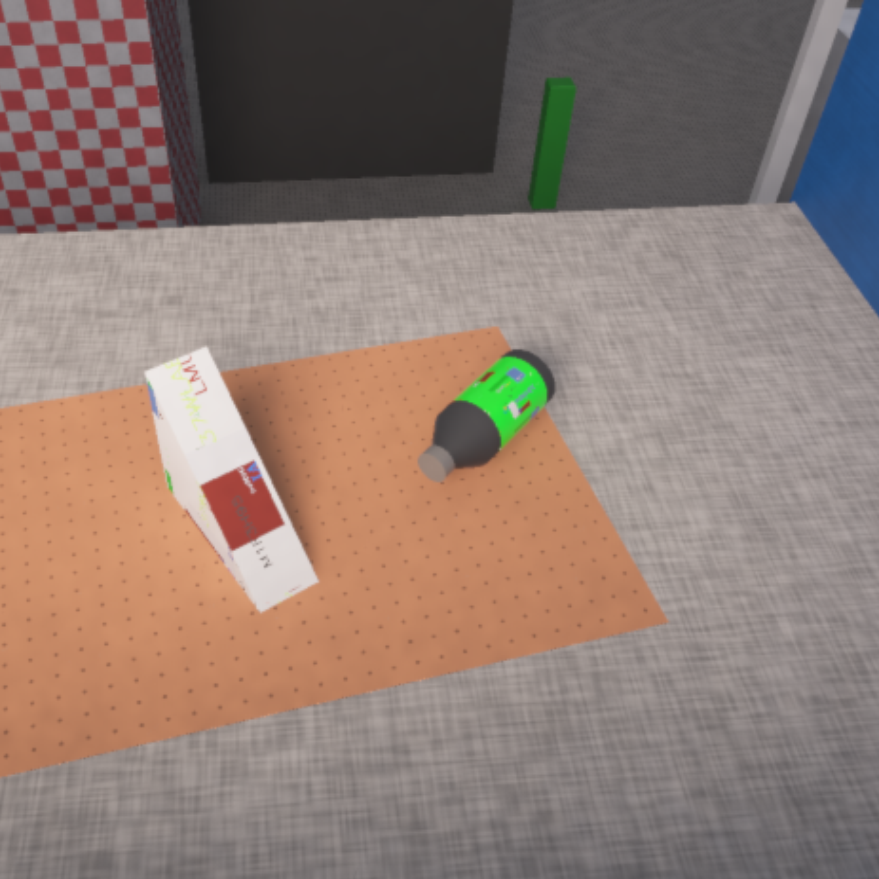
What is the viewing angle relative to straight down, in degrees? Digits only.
45
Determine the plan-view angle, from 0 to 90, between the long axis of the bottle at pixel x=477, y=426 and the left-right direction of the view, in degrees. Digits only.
54
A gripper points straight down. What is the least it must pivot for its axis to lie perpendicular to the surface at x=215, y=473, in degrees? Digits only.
40
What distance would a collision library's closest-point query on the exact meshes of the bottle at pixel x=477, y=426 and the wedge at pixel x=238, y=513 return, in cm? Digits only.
13.1
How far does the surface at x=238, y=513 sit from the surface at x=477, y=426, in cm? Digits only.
22.1
